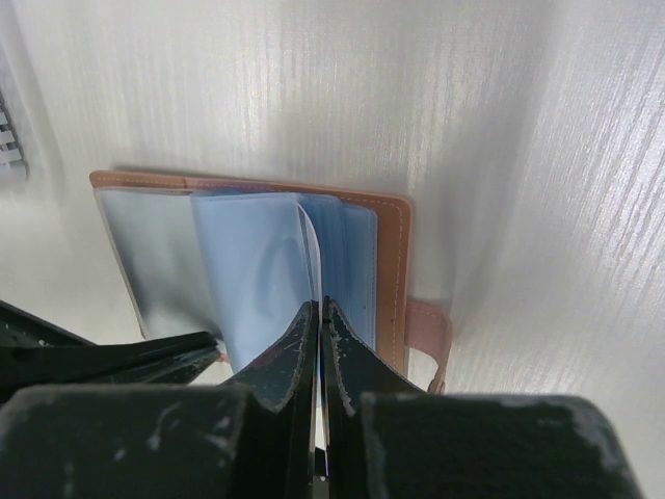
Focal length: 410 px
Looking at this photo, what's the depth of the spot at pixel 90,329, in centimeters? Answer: Roughly 27.7 centimetres.
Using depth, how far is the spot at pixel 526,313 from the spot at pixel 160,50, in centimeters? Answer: About 17.1 centimetres.
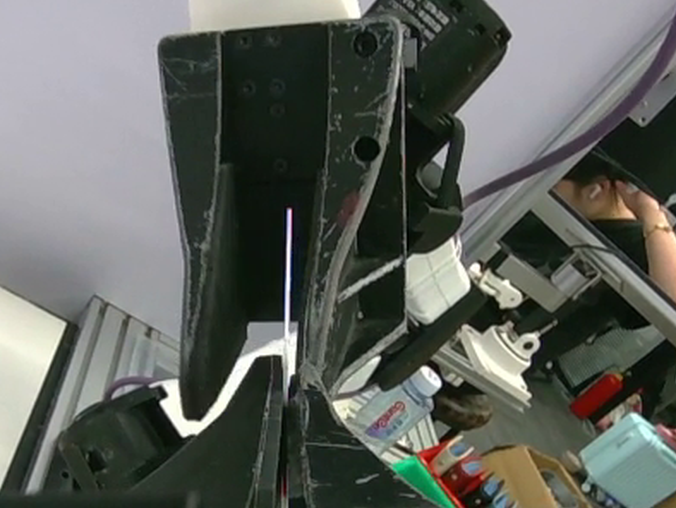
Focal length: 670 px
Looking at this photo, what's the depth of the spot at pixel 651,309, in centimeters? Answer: Roughly 84.5 centimetres.
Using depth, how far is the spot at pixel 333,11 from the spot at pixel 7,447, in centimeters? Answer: About 47.6 centimetres.
